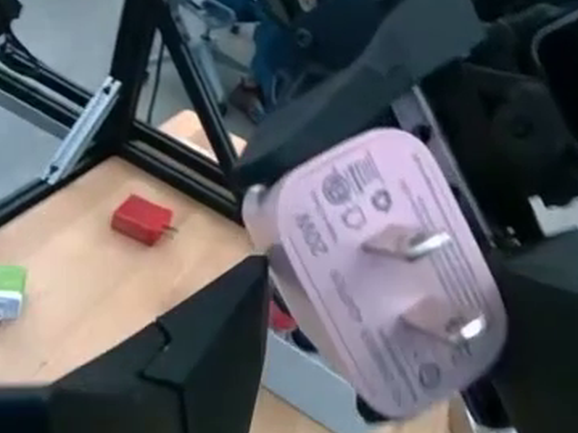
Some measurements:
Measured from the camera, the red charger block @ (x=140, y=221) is 619 millimetres away.
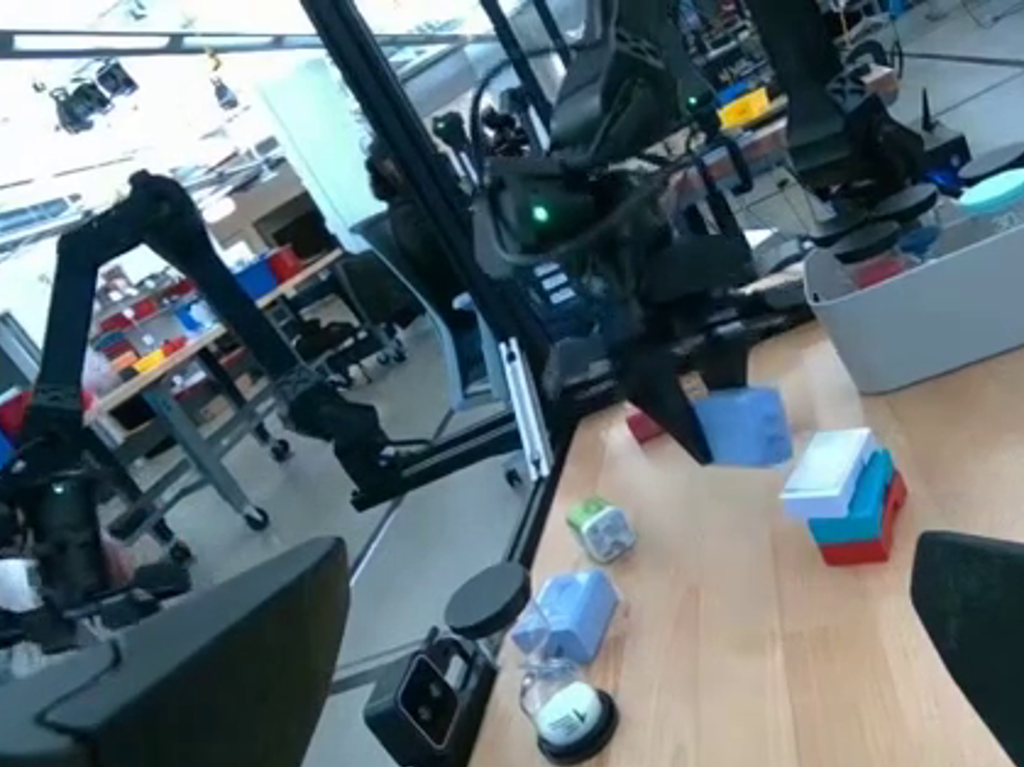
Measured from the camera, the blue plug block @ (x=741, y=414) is 494 millimetres away.
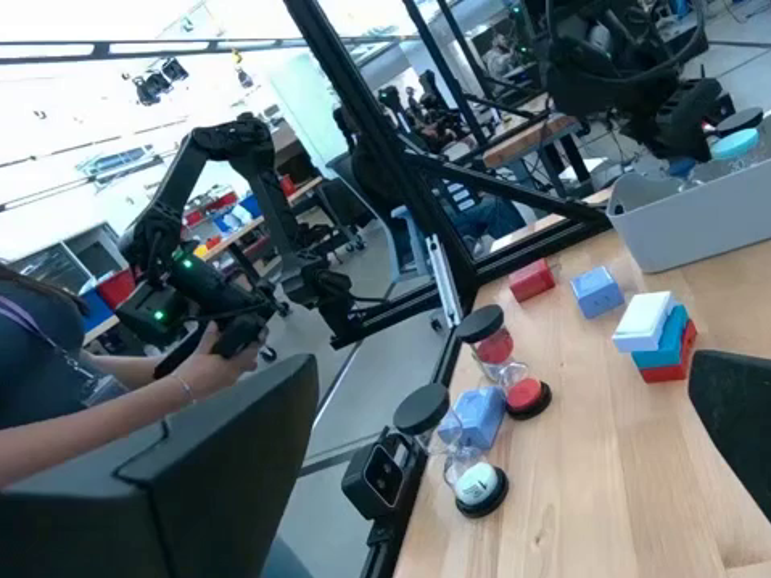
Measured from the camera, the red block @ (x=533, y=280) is 692 millimetres away.
